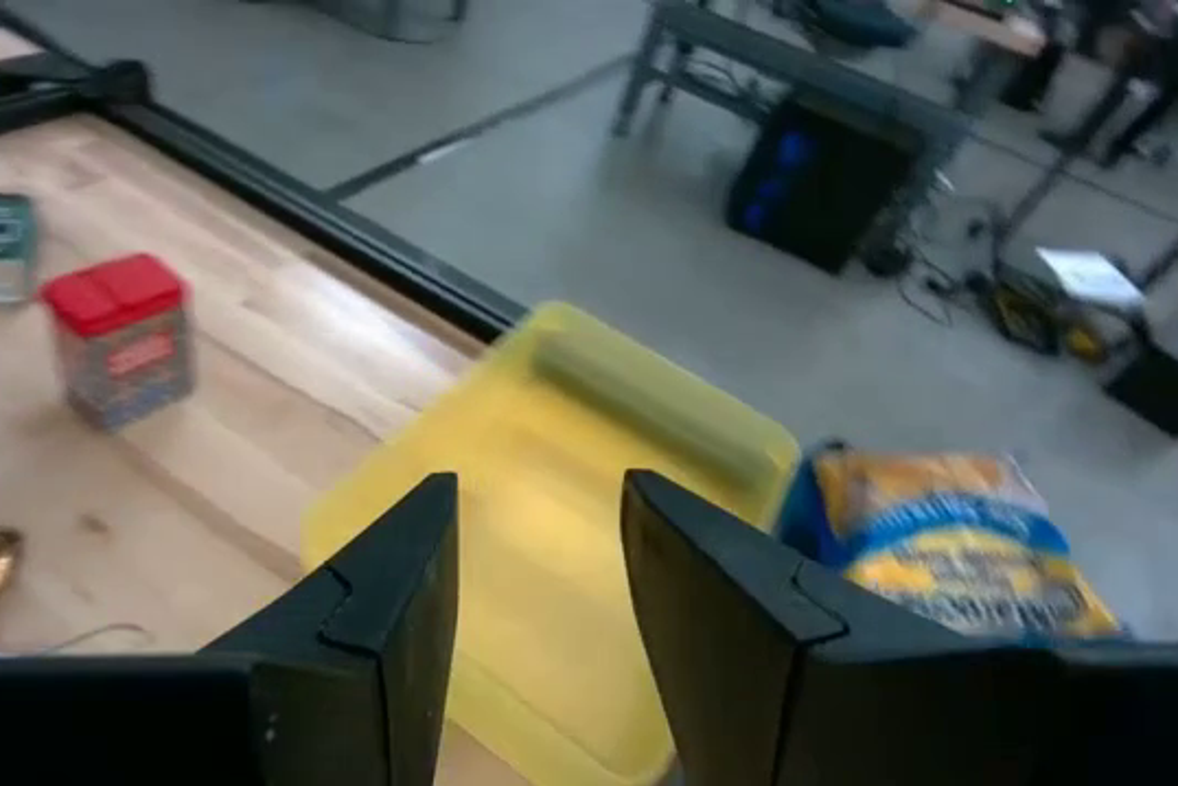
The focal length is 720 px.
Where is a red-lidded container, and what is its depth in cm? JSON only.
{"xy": [114, 303], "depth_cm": 36.9}
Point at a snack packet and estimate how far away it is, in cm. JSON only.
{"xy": [927, 524], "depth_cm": 36.4}
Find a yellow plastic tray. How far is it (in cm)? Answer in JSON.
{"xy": [572, 408], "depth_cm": 50.3}
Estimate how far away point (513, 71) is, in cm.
334.1
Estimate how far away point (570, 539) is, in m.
0.43
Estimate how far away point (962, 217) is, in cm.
323.6
